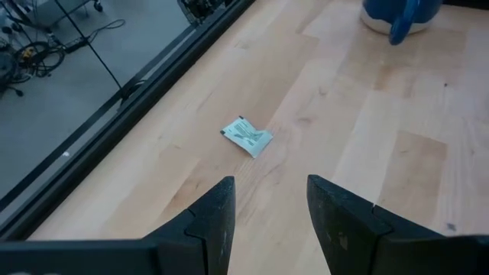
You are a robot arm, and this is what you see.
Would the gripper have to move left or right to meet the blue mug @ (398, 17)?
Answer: Right
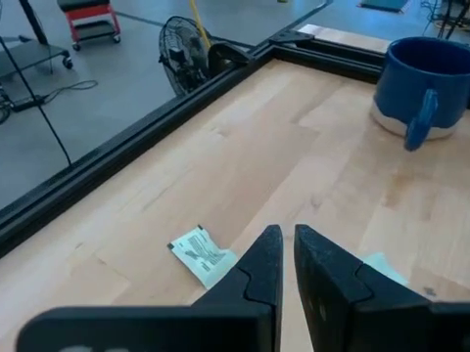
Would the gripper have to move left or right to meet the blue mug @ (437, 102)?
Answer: Right
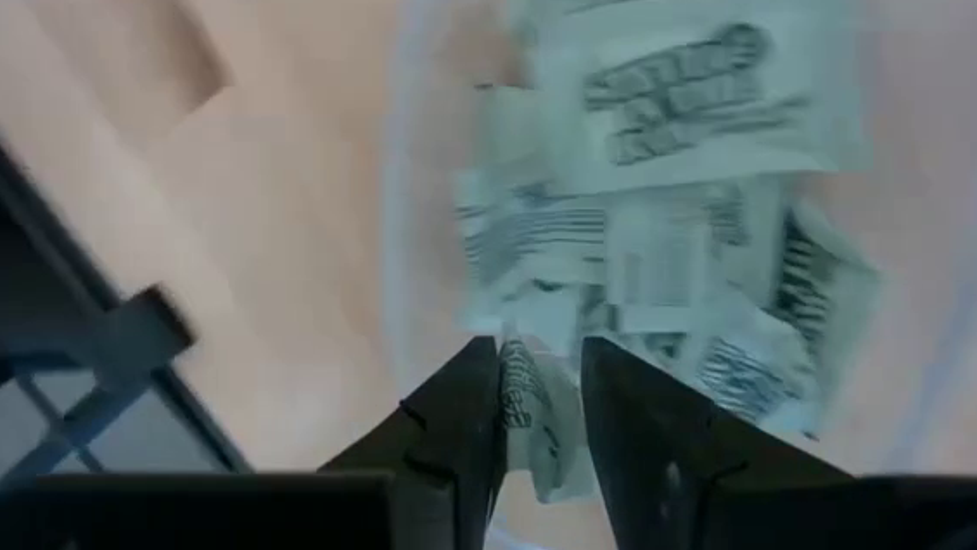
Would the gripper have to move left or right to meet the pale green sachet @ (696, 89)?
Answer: Right
